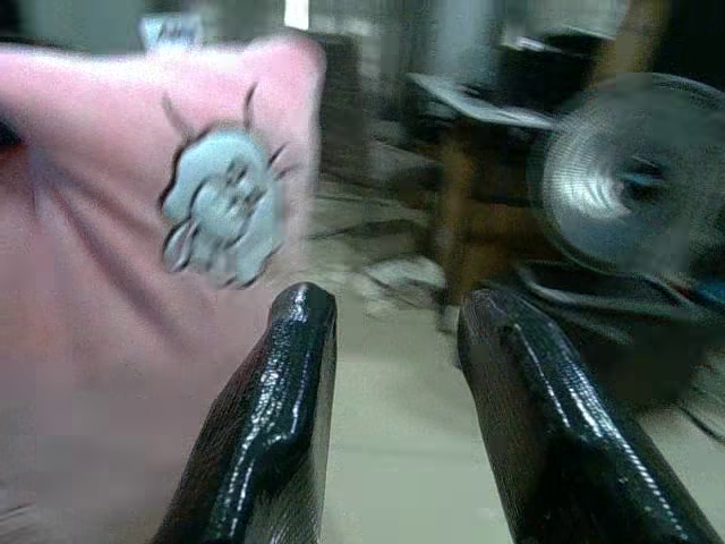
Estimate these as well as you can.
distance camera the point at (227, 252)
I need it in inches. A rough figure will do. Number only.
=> 12
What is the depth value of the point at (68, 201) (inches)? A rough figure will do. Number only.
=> 10
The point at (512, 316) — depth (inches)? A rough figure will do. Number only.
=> 3
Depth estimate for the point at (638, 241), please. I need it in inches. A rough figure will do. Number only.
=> 43
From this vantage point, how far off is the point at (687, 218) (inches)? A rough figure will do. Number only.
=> 41
